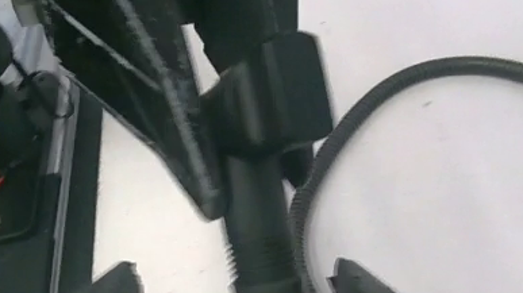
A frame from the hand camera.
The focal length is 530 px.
What is the distance that the fingertips are from the fitting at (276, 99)? A rough figure will do.

5 centimeters

